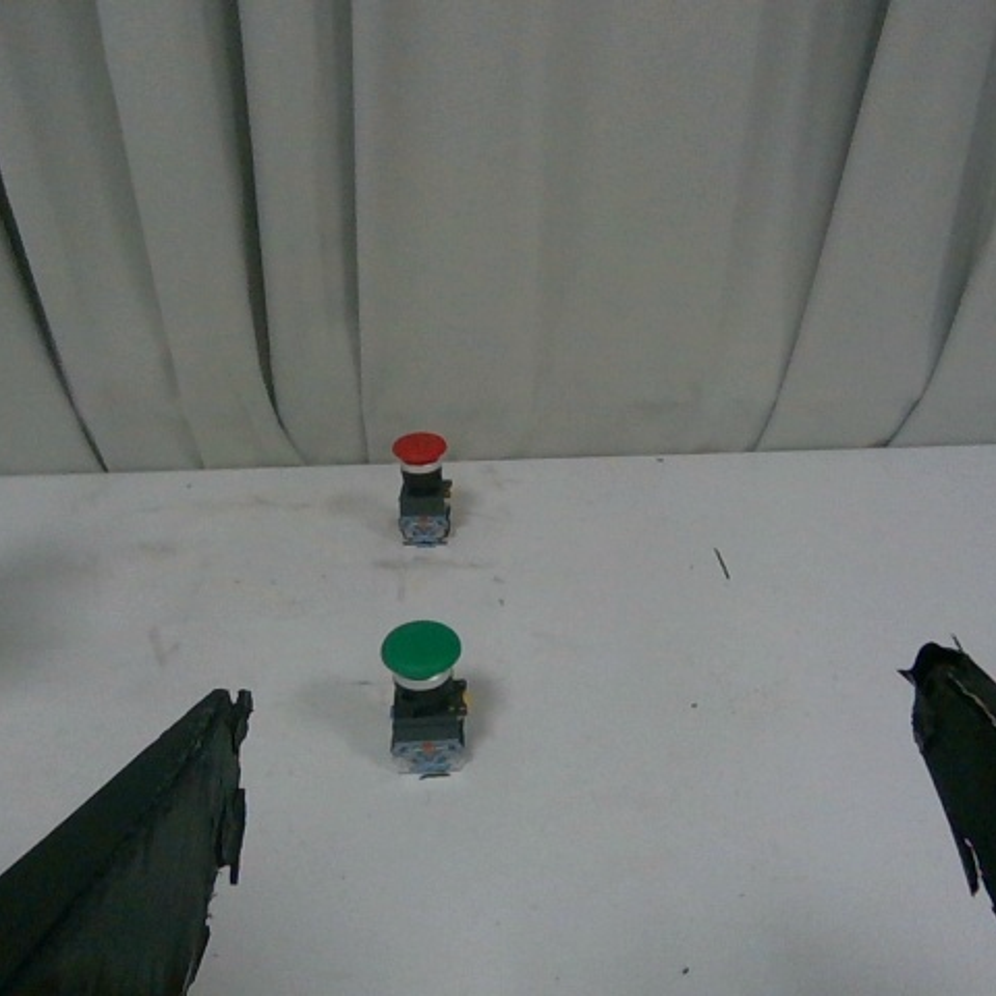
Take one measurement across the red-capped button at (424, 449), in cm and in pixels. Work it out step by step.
Physical span ≈ 3.6 cm
Endpoints: (393, 449), (445, 449)
Span in the image = 445 - 393 = 52 px
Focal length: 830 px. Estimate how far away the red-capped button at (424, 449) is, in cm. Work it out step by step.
Depth = focal length · physical span / span in the image = 830 · 3.6 / 52 = 57.5 cm
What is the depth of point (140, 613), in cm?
54.8
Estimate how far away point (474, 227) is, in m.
0.581
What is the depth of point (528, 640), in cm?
51.4
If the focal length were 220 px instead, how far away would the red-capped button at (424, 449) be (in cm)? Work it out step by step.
Depth = focal length · physical span / span in the image = 220 · 3.6 / 52 = 15.2 cm
